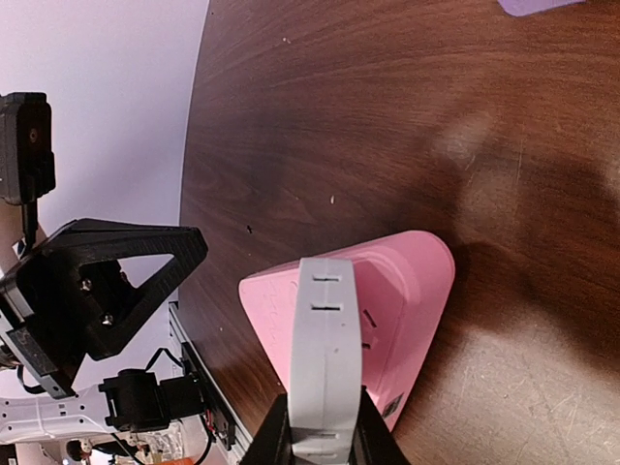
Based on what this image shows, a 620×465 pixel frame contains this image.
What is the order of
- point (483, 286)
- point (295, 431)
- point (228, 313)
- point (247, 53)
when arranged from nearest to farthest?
point (295, 431), point (483, 286), point (247, 53), point (228, 313)

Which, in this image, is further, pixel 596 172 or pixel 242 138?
pixel 242 138

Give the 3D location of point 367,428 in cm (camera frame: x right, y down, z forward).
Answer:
(1.3, 4.8, 6.9)

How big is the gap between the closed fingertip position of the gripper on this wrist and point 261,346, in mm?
212

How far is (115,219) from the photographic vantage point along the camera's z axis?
1.554 feet

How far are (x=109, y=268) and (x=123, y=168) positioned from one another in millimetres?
388

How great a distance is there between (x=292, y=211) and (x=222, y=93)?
0.209 metres

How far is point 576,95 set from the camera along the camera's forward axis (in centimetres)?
9.0

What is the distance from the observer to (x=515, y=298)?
115 millimetres

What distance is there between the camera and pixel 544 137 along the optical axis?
0.103 m

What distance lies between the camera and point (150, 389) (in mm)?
372

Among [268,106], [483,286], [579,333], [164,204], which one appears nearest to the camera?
[579,333]

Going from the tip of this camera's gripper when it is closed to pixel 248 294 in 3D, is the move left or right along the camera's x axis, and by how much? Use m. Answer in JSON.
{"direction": "left", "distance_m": 0.039}

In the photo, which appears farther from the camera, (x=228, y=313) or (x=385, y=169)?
(x=228, y=313)

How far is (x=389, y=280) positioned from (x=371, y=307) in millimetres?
12

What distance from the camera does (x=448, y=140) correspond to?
0.139m

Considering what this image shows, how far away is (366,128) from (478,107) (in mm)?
69

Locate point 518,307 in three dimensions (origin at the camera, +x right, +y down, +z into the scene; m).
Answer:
(0.083, 0.032, 0.114)

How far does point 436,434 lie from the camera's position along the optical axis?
142 mm

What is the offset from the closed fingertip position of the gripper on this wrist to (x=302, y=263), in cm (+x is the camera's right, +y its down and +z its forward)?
(-0.5, -4.4, 1.0)

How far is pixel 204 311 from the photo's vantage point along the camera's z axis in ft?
1.376

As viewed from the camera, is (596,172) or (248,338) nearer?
(596,172)

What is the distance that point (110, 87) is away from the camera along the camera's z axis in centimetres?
41.6

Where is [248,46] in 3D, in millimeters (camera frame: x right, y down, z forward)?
(-69, -192, 301)

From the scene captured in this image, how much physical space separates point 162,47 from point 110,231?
0.447 meters

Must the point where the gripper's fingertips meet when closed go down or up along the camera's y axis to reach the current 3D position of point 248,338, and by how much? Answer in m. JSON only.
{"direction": "down", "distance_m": 0.053}

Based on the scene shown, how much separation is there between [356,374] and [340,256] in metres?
0.053
